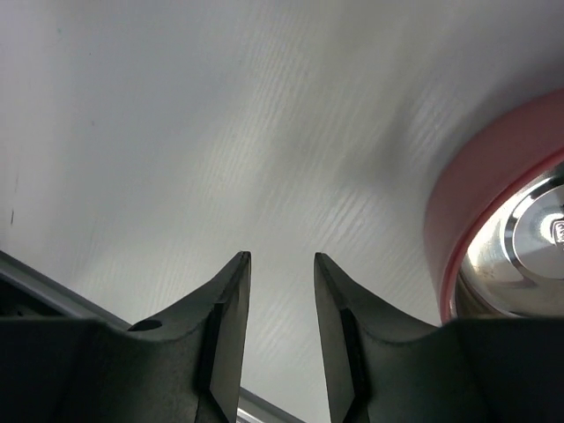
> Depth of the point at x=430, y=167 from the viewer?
7.2 inches.
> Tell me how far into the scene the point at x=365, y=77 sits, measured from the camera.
6.8 inches.
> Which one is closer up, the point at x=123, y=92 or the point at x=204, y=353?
The point at x=204, y=353.
